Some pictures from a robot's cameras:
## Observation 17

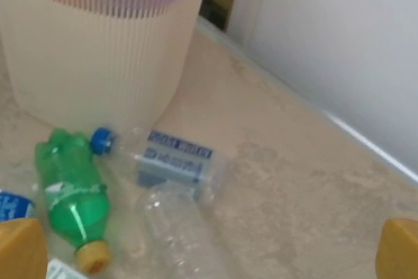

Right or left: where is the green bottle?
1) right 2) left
2)
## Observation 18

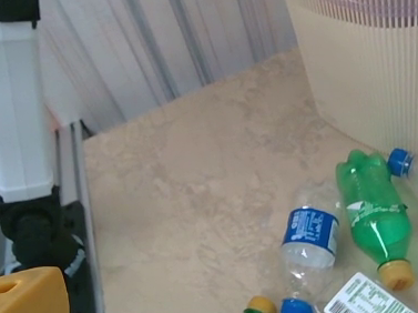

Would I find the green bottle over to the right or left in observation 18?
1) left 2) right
2)
